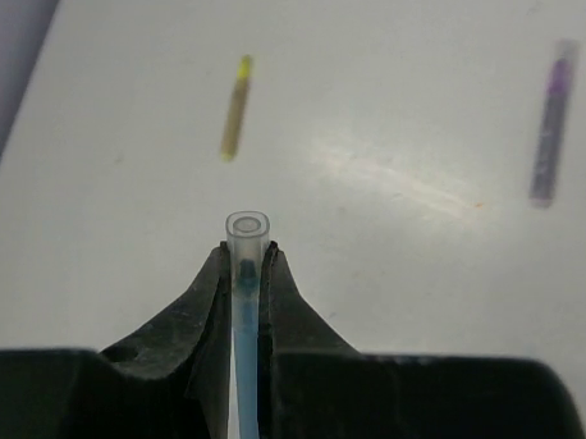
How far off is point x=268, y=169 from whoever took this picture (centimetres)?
The depth is 46.8 cm.
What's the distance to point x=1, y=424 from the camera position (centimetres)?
It's about 3.1 cm away.
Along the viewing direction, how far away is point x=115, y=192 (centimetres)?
Somewhere near 55.9 cm.
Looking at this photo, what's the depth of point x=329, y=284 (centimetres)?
It's 42.8 cm away.
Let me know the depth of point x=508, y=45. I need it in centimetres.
It's about 37.9 cm away.
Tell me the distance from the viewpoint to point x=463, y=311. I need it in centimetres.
That's 37.7 cm.
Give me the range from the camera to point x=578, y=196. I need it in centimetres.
The camera is 34.9 cm from point x=578, y=196.
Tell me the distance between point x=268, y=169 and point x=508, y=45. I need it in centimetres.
It comes to 22.2 cm.
